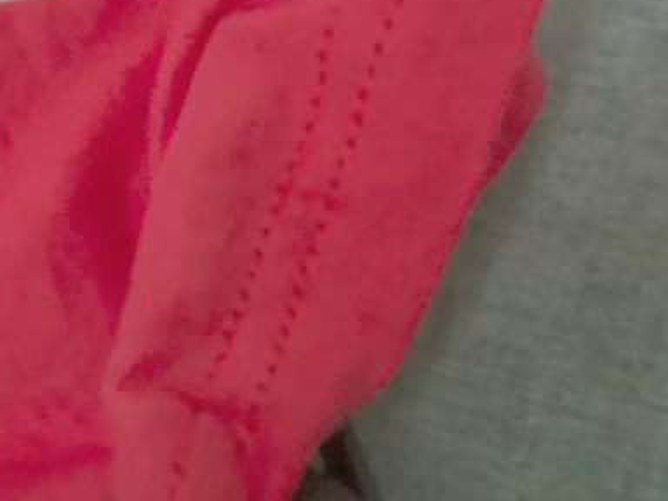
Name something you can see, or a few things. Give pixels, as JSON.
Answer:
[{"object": "red hem", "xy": [230, 449]}]

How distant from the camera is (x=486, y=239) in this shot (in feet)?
0.375

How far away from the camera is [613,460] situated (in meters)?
0.104

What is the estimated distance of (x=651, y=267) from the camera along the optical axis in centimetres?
10.9

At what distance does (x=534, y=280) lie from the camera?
112mm
